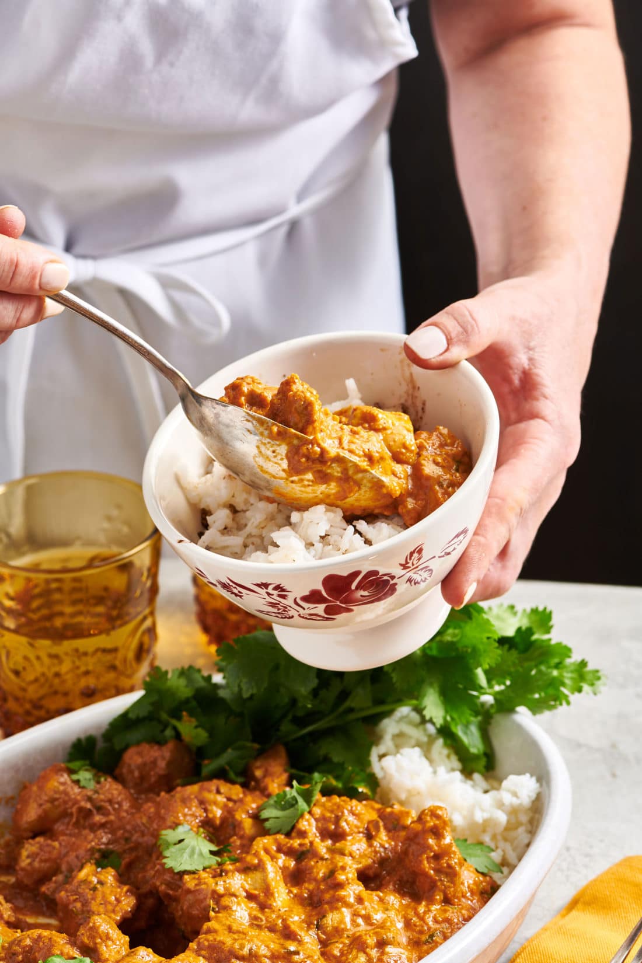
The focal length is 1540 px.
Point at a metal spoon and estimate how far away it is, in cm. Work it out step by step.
Pixel: (252, 438)
Endpoints: (50, 297), (373, 510)
Span in pixels = √((373 − 50)² + (510 − 297)²) = 387 px
True span ≈ 14.8 cm
Depth = focal length × true span ÷ span in pixels = 1540 × 14.8 ÷ 387 = 58.9 cm
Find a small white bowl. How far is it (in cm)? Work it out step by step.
Pixel: (362, 577)
Endpoints: (290, 652), (403, 337)
Span in pixels = √((403 − 290)² + (652 − 337)²) = 335 px
True span ≈ 13.1 cm
Depth = focal length × true span ÷ span in pixels = 1540 × 13.1 ÷ 335 = 60.2 cm
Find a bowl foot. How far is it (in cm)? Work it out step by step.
Pixel: (367, 638)
Endpoints: (292, 655), (444, 620)
Span in pixels = √((444 − 292)² + (655 − 620)²) = 156 px
True span ≈ 6.3 cm
Depth = focal length × true span ÷ span in pixels = 1540 × 6.3 ÷ 156 = 62.2 cm
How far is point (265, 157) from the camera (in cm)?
82.1
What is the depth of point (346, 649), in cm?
62.0
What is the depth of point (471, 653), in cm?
68.9
